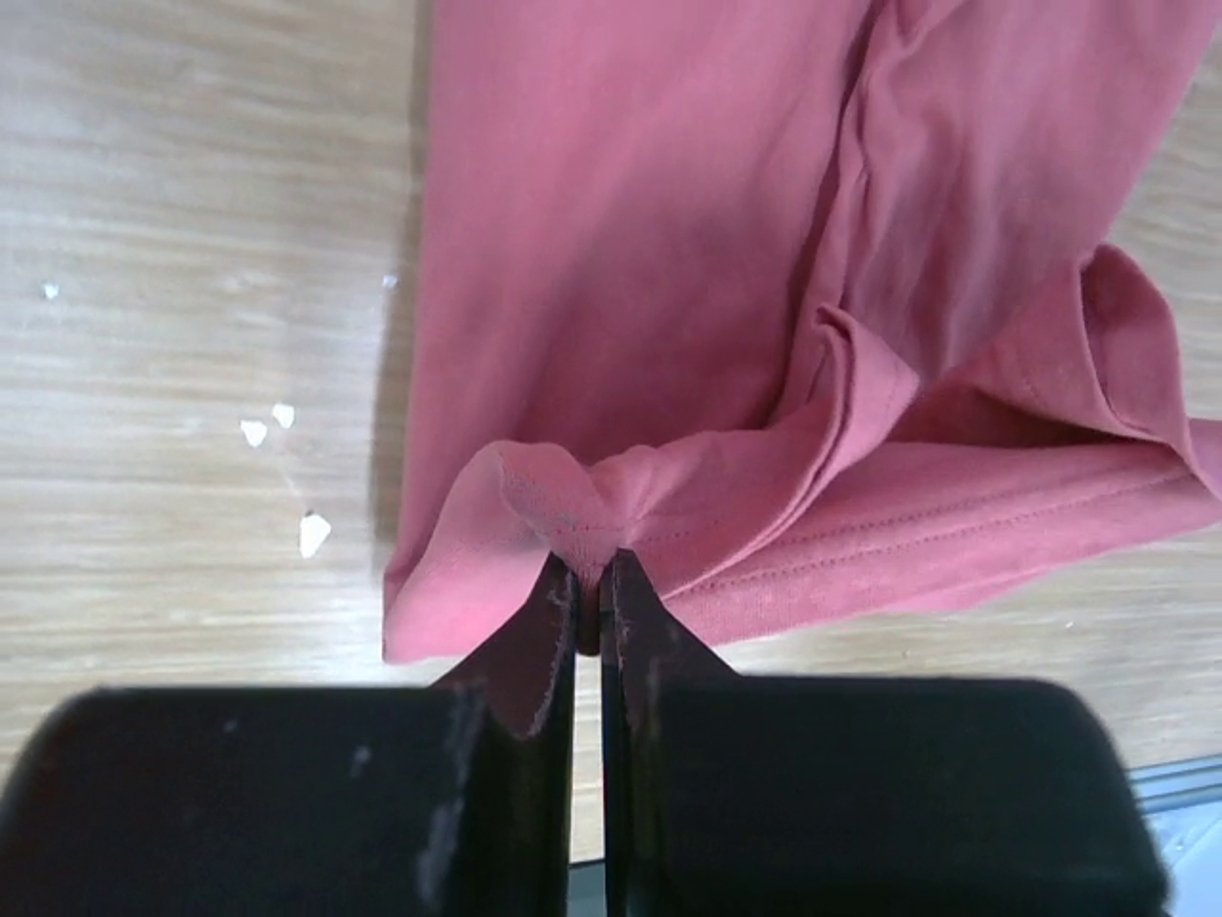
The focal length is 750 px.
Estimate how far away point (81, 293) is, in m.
0.186
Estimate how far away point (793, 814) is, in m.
0.031
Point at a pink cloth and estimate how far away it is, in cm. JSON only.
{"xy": [778, 319], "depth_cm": 24.2}
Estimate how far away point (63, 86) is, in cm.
16.3
